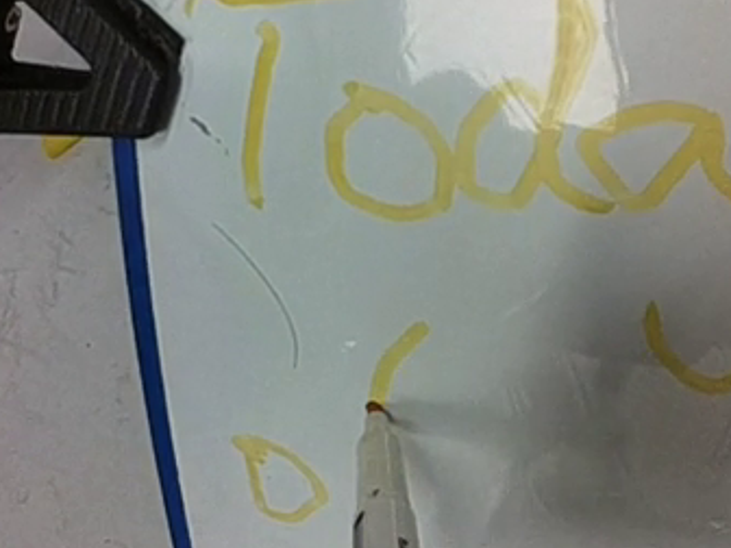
Operator: What's the distance to the slim white marker near (377, 514) from the camera position, in millimeters? Leave out the unit.
Robot: 107
Operator: Pick the farther one: the surface at (397, 516) or the surface at (355, 205).
Robot: surface at (355, 205)
Operator: Does the camera see the surface at (518, 114) from a shorter distance than the surface at (155, 425)? Yes or no?
Robot: Yes
Operator: From this vantage point, how far off is the surface at (705, 457), in millimeters? Leave out the unit.
Robot: 124
Operator: At what distance from the camera does the surface at (325, 333) appear, in millimeters? Leave out the unit.
Robot: 144
Operator: need distance the surface at (355, 205) to the slim white marker near (377, 514)
Use millimeters. Leave out the unit.
Robot: 53
